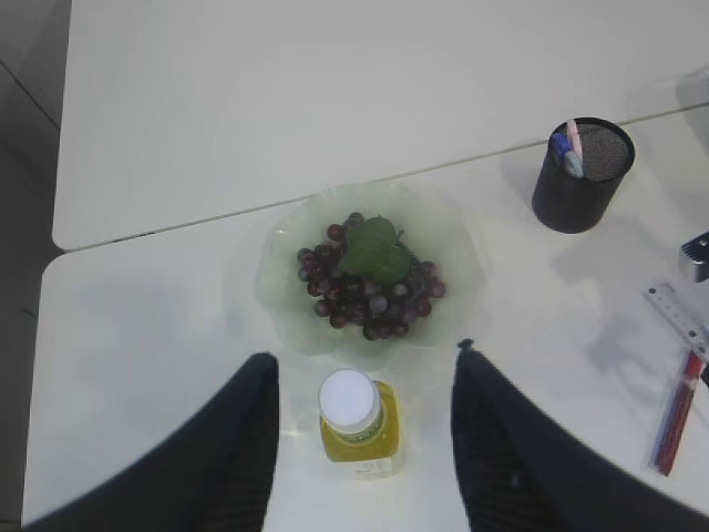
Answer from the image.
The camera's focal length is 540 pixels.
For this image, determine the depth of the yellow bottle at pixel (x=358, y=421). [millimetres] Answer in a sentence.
From the viewpoint of this photo, the yellow bottle at pixel (x=358, y=421) is 355 mm away.
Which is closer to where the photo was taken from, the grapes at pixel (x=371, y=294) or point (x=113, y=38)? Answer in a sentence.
Out of the grapes at pixel (x=371, y=294) and point (x=113, y=38), closest to the camera is the grapes at pixel (x=371, y=294).
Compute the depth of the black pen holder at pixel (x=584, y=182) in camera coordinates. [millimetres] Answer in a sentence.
The black pen holder at pixel (x=584, y=182) lies at roughly 542 mm from the camera.
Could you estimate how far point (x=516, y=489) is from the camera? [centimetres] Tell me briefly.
The distance from the camera to point (x=516, y=489) is 7.9 cm.
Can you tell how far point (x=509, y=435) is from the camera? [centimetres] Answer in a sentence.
From where the picture was taken, point (x=509, y=435) is about 8.5 cm away.
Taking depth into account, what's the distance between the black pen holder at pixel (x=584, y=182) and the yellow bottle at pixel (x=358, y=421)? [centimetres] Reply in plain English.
Straight-line distance, the black pen holder at pixel (x=584, y=182) to the yellow bottle at pixel (x=358, y=421): 34.3 cm.
